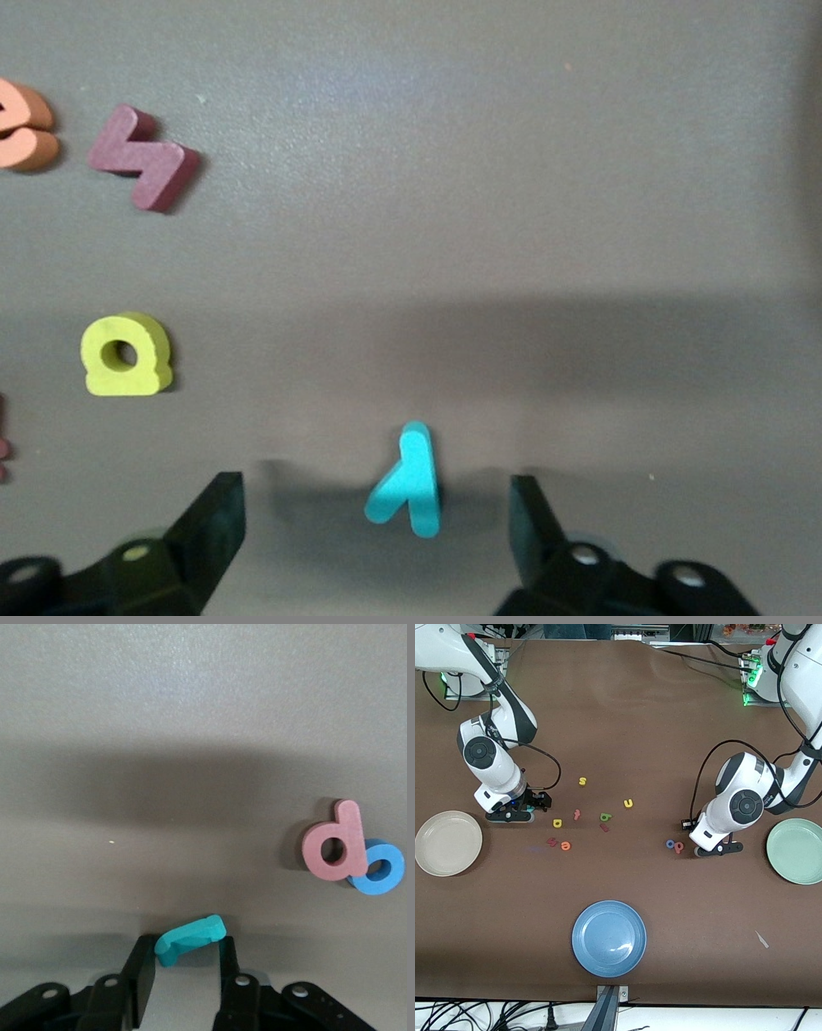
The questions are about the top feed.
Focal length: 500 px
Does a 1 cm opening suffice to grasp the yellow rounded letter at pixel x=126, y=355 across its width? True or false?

false

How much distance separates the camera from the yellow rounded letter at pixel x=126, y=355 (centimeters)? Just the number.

15.8

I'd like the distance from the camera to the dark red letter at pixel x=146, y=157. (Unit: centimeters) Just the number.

14.0

